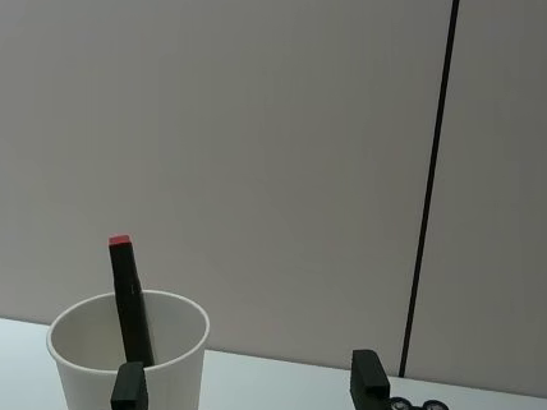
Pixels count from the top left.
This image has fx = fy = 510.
[INFO] pixel column 254, row 262 camera depth (mm): 438
[INFO] pixel column 174, row 314 camera distance (mm): 317
[INFO] measured depth of pixel column 277, row 78 (mm): 384
[INFO] camera-to-pixel column 516, row 156 distance (mm): 374
[INFO] distance between pixel column 483, row 54 and pixel column 433, row 118 (mm): 52
[INFO] pixel column 483, row 54 depth from viewpoint (mm): 356
